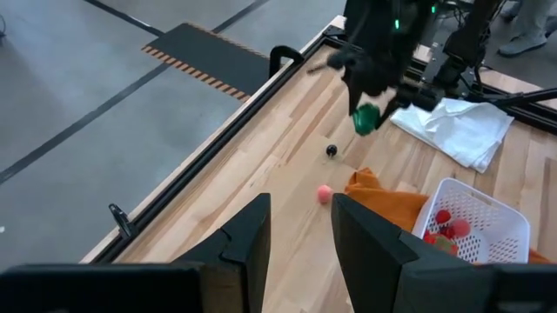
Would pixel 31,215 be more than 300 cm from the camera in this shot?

nope

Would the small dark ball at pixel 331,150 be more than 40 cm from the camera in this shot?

yep

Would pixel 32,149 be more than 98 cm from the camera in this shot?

yep

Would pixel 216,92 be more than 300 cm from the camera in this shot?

nope

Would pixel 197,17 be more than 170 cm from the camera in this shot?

yep

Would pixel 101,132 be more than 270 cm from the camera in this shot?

nope

